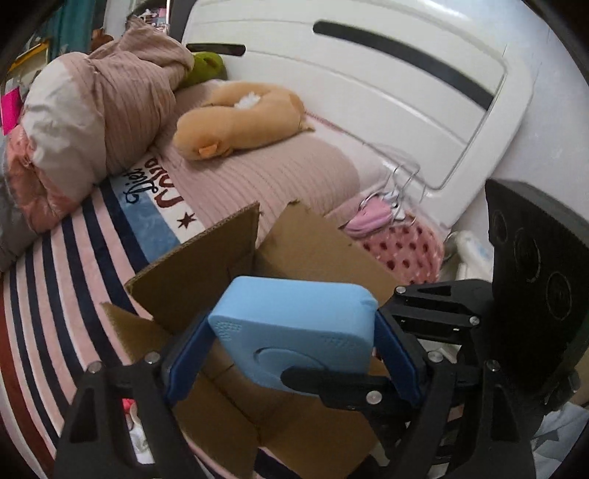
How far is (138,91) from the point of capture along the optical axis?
0.296 metres

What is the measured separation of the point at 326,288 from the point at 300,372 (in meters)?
0.045

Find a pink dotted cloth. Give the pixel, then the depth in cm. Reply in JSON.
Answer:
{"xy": [405, 247], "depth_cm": 44.2}

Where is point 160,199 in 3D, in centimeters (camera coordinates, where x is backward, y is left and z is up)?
(-40.5, 27.8, 10.5)

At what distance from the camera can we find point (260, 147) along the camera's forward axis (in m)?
0.424

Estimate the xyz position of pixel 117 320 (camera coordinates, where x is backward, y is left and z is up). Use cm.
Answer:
(-11.2, 11.8, -4.7)

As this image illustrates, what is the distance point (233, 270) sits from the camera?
23.7 cm

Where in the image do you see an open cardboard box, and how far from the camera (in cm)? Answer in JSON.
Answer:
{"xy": [206, 258], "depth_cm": 18.4}

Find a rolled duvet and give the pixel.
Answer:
(92, 111)

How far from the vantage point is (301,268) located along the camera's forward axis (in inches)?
8.92

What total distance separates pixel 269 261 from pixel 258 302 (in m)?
0.139

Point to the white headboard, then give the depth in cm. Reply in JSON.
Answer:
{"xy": [405, 92], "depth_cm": 40.6}

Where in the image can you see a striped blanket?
(74, 251)

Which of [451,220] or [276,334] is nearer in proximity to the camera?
[276,334]

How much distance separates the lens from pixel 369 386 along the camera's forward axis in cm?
8.6

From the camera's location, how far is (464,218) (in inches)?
19.77

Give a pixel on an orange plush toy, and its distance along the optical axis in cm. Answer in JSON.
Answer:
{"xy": [236, 118], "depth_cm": 36.9}

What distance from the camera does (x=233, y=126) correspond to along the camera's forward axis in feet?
1.198

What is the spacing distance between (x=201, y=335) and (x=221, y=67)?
92.1 cm

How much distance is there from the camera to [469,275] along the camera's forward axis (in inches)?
18.83

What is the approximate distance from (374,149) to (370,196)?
0.187 meters

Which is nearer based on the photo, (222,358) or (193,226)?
(222,358)

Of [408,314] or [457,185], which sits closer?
[408,314]
